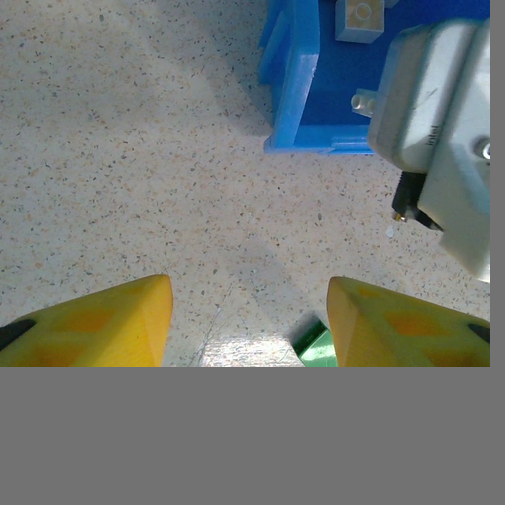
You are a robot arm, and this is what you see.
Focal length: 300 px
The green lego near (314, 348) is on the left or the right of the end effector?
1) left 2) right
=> 2) right
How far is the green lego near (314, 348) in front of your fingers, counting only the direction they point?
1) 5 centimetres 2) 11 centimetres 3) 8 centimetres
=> 3) 8 centimetres
